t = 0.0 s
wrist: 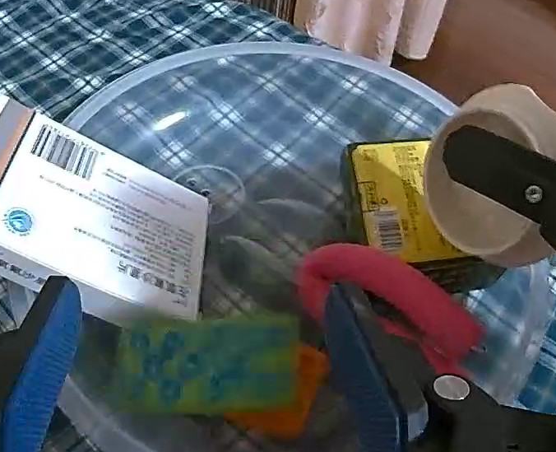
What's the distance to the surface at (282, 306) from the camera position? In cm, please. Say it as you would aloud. twenty-one centimetres
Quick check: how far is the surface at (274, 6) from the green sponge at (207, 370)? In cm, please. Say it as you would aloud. sixty centimetres
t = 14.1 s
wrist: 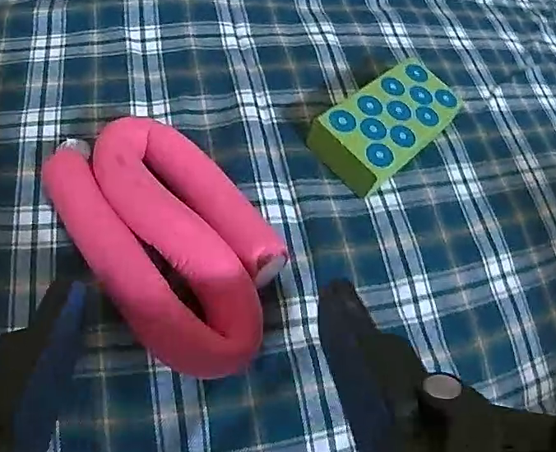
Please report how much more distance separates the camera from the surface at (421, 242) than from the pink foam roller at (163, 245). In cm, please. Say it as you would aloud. four centimetres
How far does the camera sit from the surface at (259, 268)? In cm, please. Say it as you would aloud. thirteen centimetres
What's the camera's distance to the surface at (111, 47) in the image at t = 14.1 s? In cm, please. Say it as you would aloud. eighteen centimetres
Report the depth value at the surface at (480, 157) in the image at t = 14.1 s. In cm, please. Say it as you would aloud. nineteen centimetres
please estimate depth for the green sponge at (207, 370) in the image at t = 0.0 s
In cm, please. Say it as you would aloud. sixteen centimetres
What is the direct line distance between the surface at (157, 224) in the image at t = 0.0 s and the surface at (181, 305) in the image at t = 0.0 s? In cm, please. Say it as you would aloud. three centimetres
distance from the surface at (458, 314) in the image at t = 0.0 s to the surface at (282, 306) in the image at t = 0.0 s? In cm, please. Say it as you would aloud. seven centimetres
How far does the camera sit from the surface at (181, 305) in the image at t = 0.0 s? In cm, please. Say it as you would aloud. eighteen centimetres
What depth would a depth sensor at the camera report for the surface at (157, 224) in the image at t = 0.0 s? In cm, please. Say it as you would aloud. nineteen centimetres
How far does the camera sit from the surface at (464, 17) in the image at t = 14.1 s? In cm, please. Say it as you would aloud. twenty-four centimetres
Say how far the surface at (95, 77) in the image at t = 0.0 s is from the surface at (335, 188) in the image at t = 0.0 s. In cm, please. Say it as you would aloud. fifteen centimetres
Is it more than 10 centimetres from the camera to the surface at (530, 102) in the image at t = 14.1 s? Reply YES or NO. YES
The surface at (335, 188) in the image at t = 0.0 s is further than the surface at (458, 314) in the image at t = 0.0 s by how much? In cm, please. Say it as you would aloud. eight centimetres
